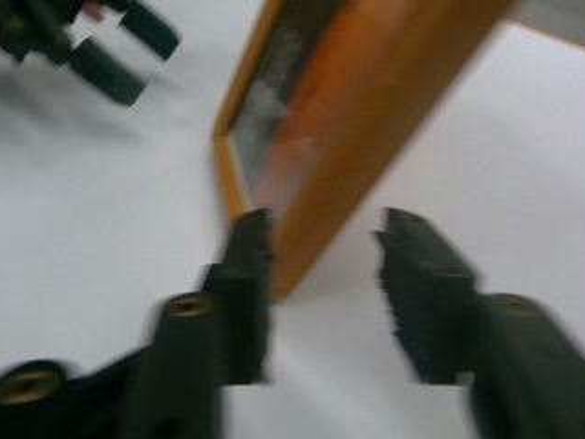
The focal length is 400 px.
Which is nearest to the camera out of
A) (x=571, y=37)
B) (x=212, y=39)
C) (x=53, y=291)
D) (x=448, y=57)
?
(x=448, y=57)

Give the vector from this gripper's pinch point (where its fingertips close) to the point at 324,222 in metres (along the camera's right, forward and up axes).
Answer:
(0.003, 0.035, 0.005)

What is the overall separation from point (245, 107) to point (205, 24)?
200 mm

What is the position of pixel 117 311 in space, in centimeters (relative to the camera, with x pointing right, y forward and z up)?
(-8.0, 18.1, -4.2)

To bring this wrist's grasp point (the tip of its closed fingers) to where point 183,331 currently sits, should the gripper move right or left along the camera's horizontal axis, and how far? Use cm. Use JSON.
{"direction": "left", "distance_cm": 2.7}

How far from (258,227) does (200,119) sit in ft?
0.66

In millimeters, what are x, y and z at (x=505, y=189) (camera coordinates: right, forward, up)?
(128, 237, 18)

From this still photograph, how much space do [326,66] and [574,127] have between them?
23.2 cm

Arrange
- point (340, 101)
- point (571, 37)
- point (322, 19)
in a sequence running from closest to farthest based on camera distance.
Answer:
point (340, 101) < point (322, 19) < point (571, 37)

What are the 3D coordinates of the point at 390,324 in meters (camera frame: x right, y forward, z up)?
(0.044, 0.178, -0.047)

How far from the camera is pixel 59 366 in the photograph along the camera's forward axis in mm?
61

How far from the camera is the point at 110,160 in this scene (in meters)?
0.25

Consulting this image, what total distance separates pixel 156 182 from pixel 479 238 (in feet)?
0.61

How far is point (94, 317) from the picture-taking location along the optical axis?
17.9 cm

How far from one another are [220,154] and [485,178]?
0.16 m

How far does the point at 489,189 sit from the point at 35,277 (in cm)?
25.0

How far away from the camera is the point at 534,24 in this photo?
4.938ft

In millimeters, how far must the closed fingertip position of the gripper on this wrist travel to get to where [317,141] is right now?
44

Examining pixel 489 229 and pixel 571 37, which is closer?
pixel 489 229

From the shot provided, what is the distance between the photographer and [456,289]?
72 mm

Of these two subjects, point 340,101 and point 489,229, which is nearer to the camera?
point 340,101

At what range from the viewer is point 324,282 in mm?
192

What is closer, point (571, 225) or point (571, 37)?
point (571, 225)

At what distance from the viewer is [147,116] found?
0.28 m

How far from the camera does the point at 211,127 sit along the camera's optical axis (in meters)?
0.27

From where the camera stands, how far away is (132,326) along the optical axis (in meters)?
0.18

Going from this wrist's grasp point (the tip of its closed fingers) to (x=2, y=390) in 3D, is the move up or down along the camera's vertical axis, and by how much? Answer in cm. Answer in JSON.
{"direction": "down", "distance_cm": 1.8}
